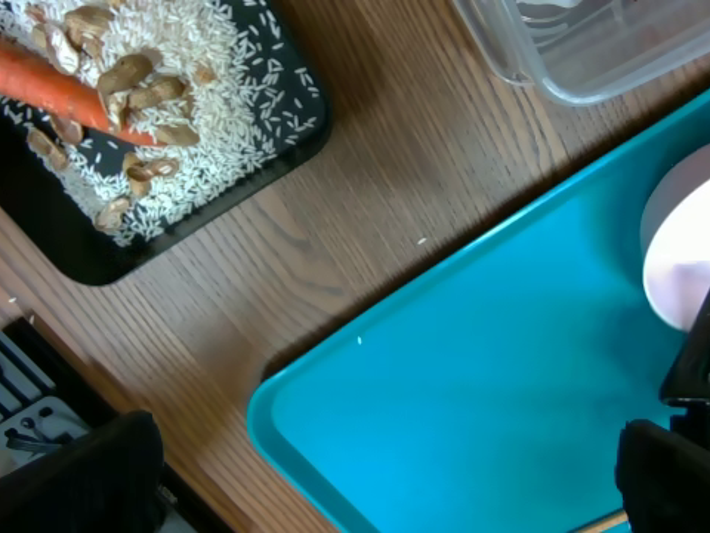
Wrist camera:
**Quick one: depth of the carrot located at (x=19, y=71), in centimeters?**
Relative to the camera, the carrot located at (x=19, y=71) sits at a depth of 26.7 centimeters.

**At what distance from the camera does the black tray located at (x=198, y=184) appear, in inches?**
From the lens, the black tray located at (x=198, y=184) is about 11.8 inches away.

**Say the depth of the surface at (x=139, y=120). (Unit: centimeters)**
The range from the camera to the surface at (x=139, y=120) is 27.4 centimeters.

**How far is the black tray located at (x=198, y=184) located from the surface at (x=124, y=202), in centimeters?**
In the real scene, the black tray located at (x=198, y=184) and the surface at (x=124, y=202) are separated by 4.9 centimeters, point to point.

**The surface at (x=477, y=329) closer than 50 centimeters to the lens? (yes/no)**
Yes

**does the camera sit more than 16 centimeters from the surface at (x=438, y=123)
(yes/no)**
Yes

